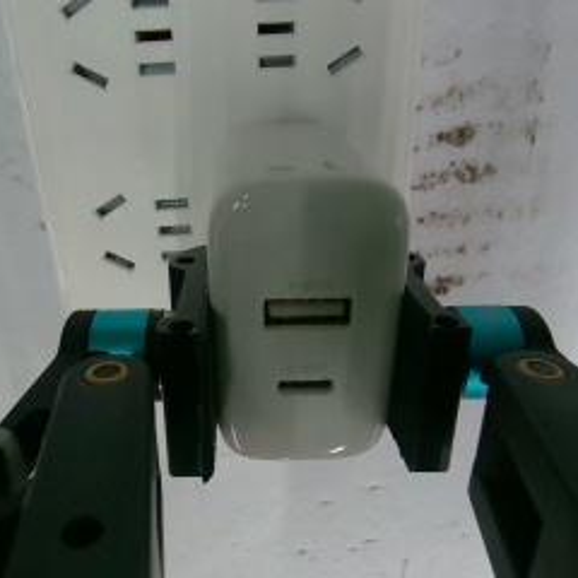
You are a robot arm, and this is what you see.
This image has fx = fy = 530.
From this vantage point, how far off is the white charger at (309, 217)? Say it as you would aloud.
eighty millimetres
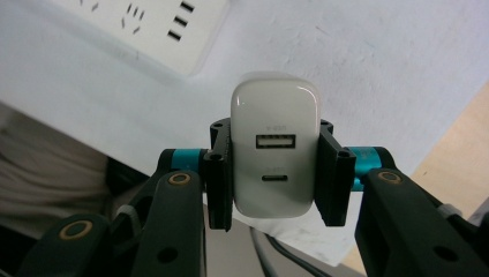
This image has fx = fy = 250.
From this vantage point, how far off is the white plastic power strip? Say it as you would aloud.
two hundred thirty-three millimetres
